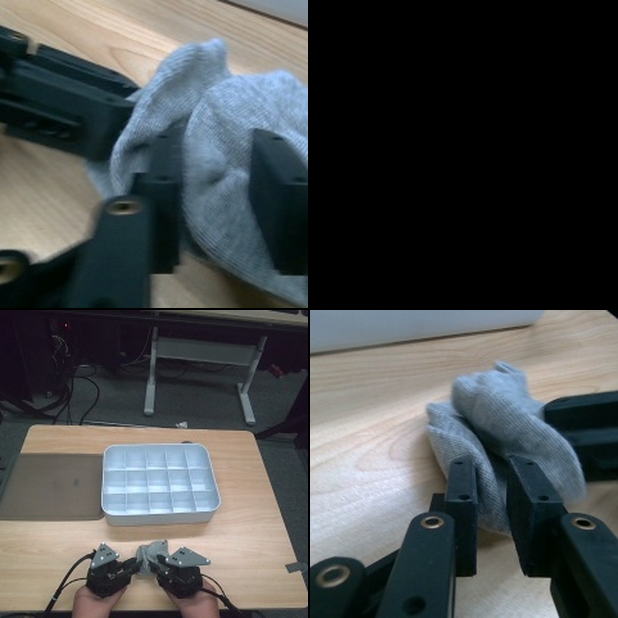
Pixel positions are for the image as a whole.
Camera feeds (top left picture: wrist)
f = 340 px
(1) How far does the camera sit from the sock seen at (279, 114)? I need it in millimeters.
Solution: about 92 millimeters
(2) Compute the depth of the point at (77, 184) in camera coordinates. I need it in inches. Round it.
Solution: about 6 inches
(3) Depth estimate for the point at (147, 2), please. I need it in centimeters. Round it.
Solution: about 21 centimeters
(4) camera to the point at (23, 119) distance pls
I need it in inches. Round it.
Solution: about 4 inches
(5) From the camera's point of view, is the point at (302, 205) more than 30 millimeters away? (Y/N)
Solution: Y
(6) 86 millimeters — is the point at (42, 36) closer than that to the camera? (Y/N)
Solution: N
